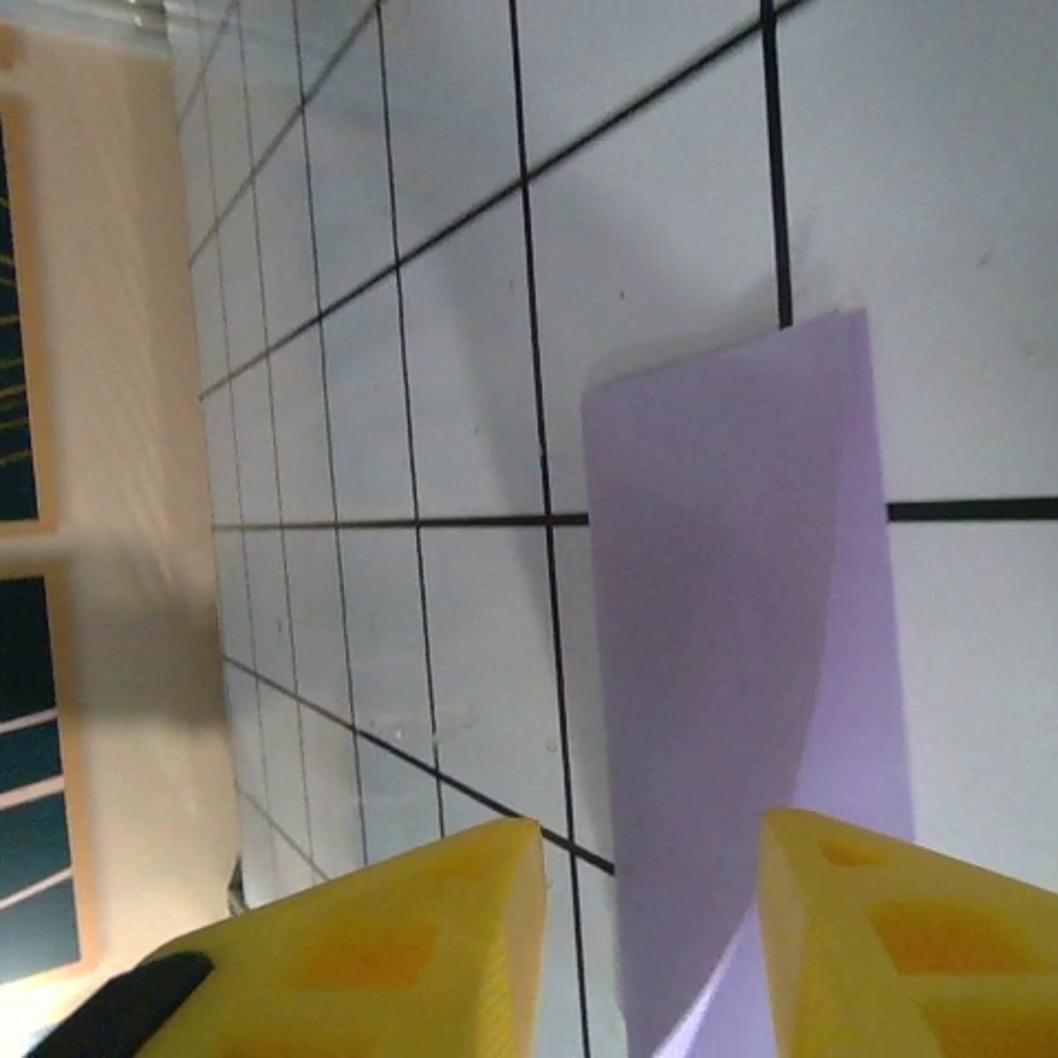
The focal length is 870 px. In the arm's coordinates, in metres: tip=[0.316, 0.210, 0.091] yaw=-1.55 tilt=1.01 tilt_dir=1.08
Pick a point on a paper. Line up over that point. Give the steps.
Paper: pixel (728, 574)
Going straight down, the gripper lands at: (1050, 731)
Gap right in the picture ≈ -0.075 m
Gap up in the picture ≈ 0.022 m
Picture right, in the arm's axes = (cos(yaw), sin(yaw)) = (cos(-1.55), sin(-1.55)) = (0.021, -1.000)
Picture up, in the arm's axes = (-sin(yaw), cos(yaw)) = (1.000, 0.021)
Move = gap right * picture right + gap up * picture up = -0.075 * (0.021, -1.000) + 0.022 * (1.000, 0.021) = (0.020, 0.075) m
New position = tip + move = (0.316, 0.210) + (0.020, 0.075) = (0.336, 0.285) m
Distance to move = sqrt(0.020^2 + 0.075^2) = 0.078 m
Already lined up (within 0.02 m)? 0.078 >= 0.02, so no
